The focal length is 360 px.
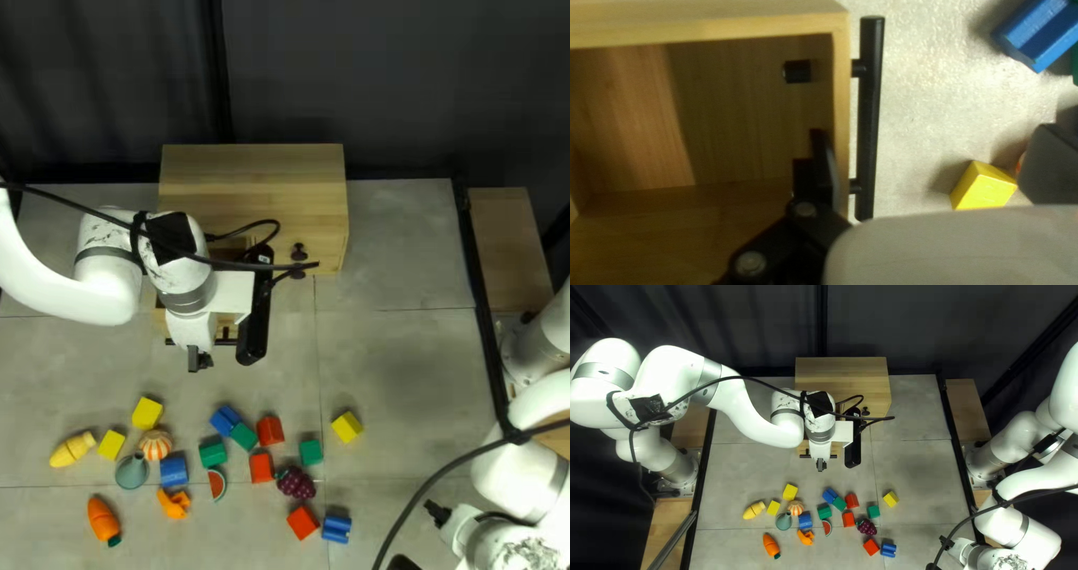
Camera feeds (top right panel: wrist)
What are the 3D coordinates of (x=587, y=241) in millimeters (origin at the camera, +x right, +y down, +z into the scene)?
(-158, 66, 229)

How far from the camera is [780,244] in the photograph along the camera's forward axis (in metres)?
0.101

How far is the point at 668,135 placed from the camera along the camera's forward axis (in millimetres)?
263

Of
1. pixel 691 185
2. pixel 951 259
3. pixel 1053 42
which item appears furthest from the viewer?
pixel 691 185

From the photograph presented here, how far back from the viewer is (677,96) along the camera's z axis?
0.821 ft

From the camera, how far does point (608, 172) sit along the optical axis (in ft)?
0.879

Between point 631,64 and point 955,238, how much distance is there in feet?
0.771

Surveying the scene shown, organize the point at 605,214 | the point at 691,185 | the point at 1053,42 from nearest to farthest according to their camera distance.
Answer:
the point at 1053,42 → the point at 605,214 → the point at 691,185

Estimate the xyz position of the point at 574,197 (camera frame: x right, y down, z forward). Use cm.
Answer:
(-18.1, 4.0, 24.6)

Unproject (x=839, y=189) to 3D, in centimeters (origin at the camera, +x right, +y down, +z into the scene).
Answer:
(0.5, 1.6, 12.1)

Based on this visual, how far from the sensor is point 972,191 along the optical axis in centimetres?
29.5

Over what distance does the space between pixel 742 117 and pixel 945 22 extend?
162 millimetres

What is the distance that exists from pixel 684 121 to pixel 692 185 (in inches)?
2.30

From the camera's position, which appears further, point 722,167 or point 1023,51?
point 722,167

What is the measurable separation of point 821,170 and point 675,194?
0.198 metres

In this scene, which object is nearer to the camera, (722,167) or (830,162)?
(830,162)

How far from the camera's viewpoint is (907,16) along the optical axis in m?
0.252

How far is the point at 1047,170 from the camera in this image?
147 millimetres

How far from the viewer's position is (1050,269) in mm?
72

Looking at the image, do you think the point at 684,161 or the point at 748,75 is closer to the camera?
the point at 748,75

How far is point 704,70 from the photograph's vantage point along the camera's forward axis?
9.62 inches

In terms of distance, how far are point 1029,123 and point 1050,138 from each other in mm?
179

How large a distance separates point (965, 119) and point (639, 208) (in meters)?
0.264
